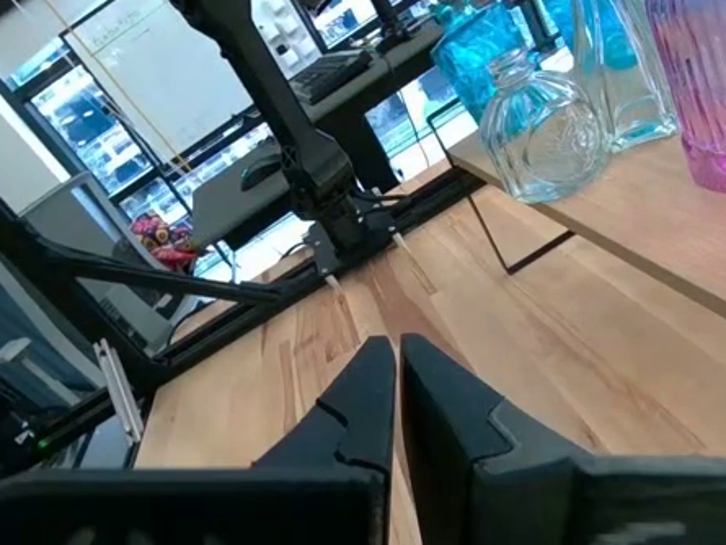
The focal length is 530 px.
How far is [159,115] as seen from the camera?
3183 millimetres

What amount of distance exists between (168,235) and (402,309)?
5.597 ft

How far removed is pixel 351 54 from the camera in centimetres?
112.9

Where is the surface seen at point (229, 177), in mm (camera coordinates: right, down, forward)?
(-362, -258, 1409)

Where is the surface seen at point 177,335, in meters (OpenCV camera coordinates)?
(-0.304, 0.102, 0.851)

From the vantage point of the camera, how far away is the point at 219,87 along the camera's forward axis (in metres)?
3.140

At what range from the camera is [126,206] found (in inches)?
134.21

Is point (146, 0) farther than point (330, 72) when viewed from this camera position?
Yes

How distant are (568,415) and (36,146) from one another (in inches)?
140.54

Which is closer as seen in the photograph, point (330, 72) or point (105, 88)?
point (330, 72)

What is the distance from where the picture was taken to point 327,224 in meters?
0.720

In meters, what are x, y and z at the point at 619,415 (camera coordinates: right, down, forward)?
(0.167, 0.093, 0.352)

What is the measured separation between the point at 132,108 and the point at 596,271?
3.282m

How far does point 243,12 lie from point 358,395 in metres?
0.598

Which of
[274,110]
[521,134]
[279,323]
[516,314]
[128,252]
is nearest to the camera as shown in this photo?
[521,134]

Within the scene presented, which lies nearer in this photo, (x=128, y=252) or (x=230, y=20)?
(x=230, y=20)

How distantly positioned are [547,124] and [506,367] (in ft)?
0.691

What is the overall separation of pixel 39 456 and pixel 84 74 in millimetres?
2947

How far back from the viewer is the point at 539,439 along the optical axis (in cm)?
6.5

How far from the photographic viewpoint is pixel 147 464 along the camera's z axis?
0.612 m

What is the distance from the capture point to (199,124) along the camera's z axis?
3.219 metres

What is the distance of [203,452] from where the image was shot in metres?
0.572

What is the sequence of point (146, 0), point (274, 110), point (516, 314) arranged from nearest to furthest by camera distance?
point (516, 314) → point (274, 110) → point (146, 0)
